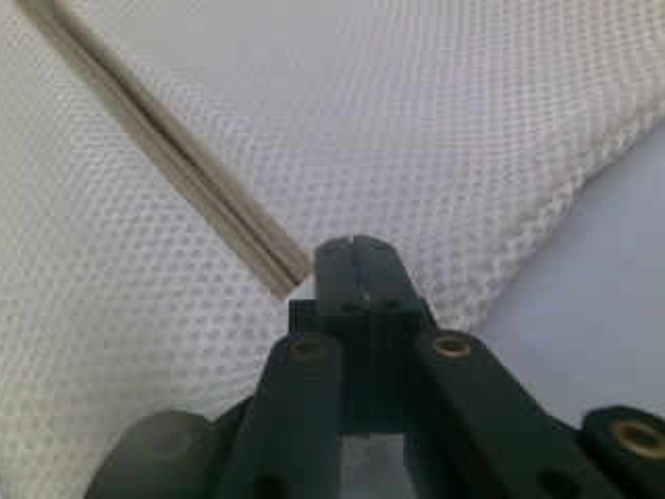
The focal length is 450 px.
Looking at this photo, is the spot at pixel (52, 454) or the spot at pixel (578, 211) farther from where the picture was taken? spot at pixel (578, 211)
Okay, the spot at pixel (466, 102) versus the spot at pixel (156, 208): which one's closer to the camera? spot at pixel (156, 208)
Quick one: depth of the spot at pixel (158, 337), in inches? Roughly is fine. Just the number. 4
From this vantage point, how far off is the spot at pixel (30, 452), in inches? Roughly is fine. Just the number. 3
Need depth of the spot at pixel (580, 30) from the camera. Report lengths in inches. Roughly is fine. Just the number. 7
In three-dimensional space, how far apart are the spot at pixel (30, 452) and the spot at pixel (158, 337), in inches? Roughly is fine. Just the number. 1
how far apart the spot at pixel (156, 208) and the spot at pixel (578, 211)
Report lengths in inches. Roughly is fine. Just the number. 4
